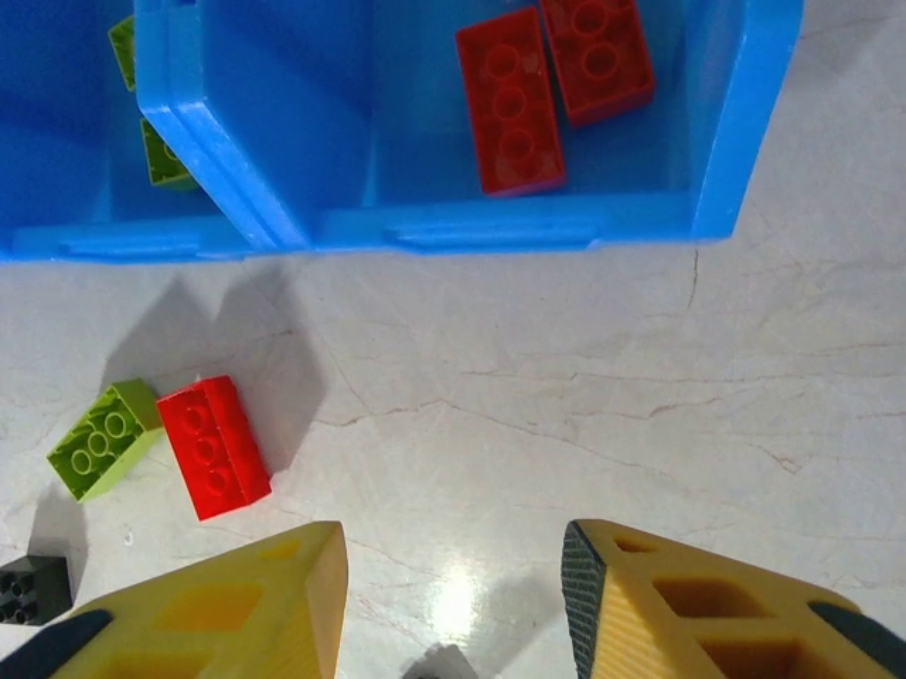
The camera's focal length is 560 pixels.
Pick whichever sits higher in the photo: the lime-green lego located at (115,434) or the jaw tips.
the lime-green lego located at (115,434)
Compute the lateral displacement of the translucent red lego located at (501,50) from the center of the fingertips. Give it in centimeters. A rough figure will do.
right by 2
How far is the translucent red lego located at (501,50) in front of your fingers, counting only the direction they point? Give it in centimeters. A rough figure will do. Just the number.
17
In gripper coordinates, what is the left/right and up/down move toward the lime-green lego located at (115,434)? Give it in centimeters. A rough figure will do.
left by 17 and down by 10
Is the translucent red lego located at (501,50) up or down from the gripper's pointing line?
up
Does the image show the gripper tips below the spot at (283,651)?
no
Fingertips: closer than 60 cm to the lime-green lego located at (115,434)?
yes
